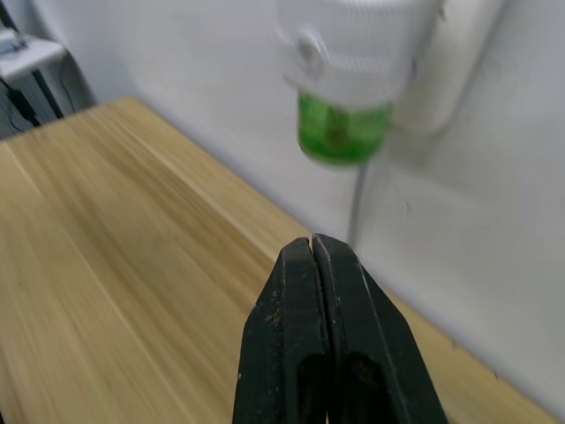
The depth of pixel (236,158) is forty-two centimetres.
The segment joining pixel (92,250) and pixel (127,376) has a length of fourteen centimetres.
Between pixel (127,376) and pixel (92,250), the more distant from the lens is pixel (92,250).
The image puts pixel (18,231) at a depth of thirty-five centimetres.
